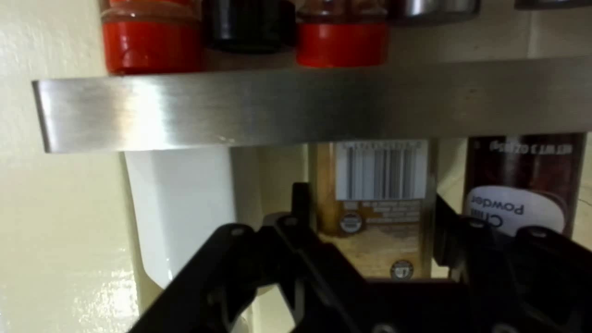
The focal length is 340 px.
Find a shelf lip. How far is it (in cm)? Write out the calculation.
Pixel: (277, 108)
Edges: (311, 69), (315, 141)
Size in the image = √((315 - 311)² + (141 - 69)²) = 72 px
Actual size ≈ 2.4 cm
Distance from the camera = focal length × actual size / size in the image = 340 × 2.4 / 72 = 11.3 cm
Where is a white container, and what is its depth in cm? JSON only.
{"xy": [185, 204], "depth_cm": 14.5}
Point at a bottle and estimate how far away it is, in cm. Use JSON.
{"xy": [377, 231], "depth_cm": 13.3}
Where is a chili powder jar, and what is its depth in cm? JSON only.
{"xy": [513, 204], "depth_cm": 13.6}
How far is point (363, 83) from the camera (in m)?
0.114
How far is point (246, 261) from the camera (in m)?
0.112
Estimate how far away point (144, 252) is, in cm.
16.3
